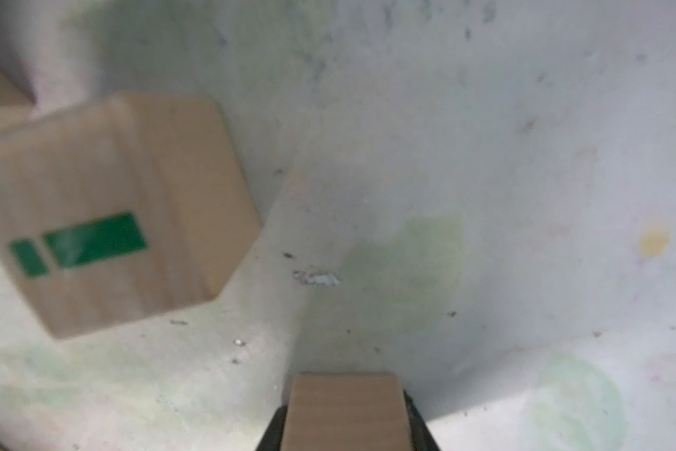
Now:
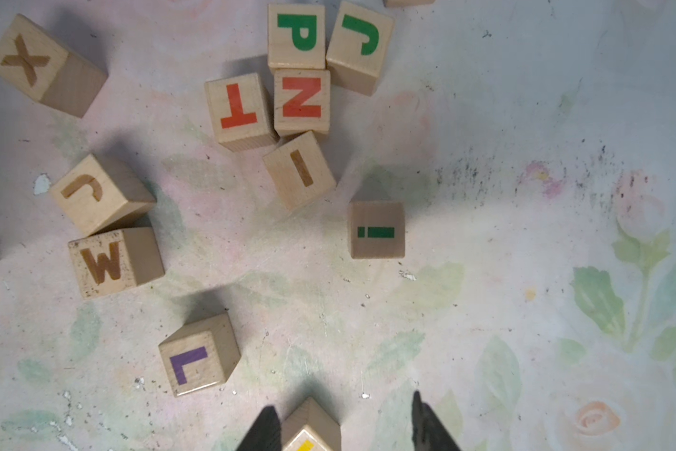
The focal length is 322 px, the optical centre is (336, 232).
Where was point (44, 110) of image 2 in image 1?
out of view
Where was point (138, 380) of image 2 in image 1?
out of view
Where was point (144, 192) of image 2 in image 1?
out of view
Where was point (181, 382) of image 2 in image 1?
out of view
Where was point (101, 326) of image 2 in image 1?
out of view
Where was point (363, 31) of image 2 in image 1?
out of view
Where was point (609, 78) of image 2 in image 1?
out of view
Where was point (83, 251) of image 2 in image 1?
out of view
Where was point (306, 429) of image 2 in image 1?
out of view
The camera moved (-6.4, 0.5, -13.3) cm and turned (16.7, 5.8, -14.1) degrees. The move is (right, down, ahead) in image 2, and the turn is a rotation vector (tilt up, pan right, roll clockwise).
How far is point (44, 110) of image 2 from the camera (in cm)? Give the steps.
In image 1: out of view, so can't triangulate
Depth by eye ≈ 19.3 cm
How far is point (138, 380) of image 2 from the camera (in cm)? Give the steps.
In image 1: out of view, so can't triangulate
Depth by eye ≈ 20.5 cm
